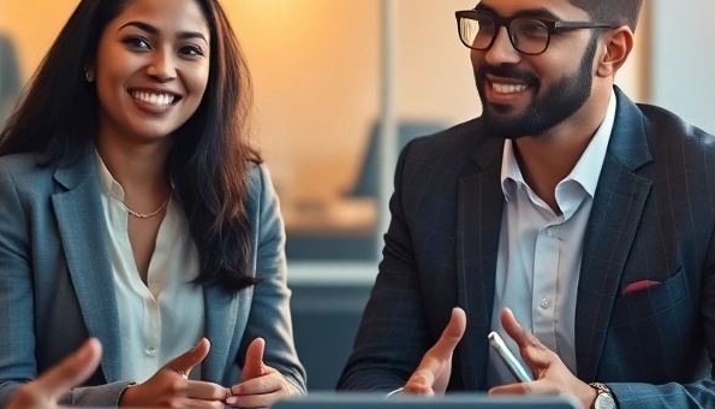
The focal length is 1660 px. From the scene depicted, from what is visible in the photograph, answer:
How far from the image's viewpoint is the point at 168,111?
3.02 metres

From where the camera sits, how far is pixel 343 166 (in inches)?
372

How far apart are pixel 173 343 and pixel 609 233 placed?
32.0 inches

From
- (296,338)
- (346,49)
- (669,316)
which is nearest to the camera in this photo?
(669,316)

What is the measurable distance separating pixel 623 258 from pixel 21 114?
1.15 m

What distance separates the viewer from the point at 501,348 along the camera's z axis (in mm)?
2188

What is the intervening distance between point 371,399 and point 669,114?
156cm

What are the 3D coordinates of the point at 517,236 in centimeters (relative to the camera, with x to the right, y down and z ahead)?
(28, 6, 294)

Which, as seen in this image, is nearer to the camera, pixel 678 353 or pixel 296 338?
pixel 678 353

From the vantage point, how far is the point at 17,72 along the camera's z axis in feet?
23.8

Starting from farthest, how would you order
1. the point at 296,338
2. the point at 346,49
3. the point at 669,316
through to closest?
1. the point at 346,49
2. the point at 296,338
3. the point at 669,316

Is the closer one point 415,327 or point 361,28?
point 415,327

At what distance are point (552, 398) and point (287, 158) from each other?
7.81 meters

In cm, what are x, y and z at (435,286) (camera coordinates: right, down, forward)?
(14, 15, 296)

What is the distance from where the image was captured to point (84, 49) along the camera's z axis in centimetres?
306

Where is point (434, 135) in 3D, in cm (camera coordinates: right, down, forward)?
(15, -13, 319)

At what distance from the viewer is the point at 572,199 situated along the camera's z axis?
290cm

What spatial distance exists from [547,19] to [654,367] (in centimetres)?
62

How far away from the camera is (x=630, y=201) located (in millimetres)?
2841

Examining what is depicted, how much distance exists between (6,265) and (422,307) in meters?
0.75

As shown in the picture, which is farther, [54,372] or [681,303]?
[681,303]

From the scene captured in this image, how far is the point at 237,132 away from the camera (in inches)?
124

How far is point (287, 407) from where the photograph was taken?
161cm
